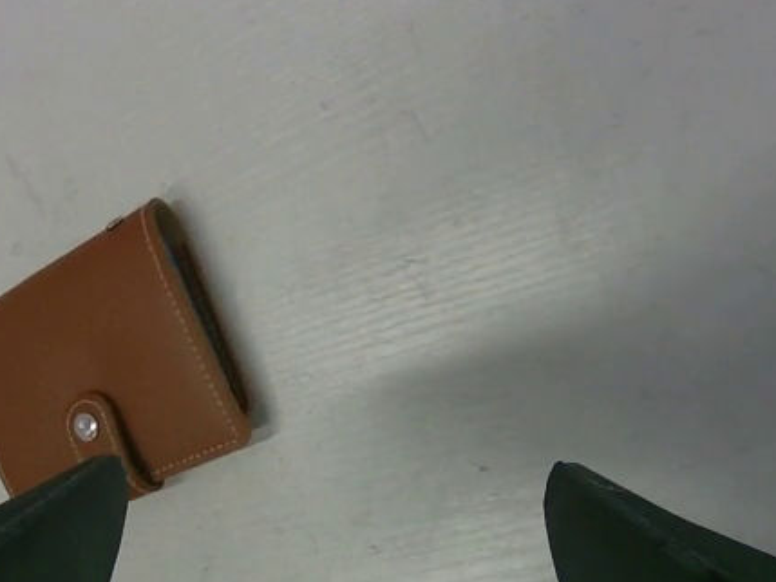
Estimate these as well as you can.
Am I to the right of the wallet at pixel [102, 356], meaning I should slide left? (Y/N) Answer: Y
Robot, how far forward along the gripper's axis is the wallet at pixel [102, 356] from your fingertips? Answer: 7.2 centimetres.
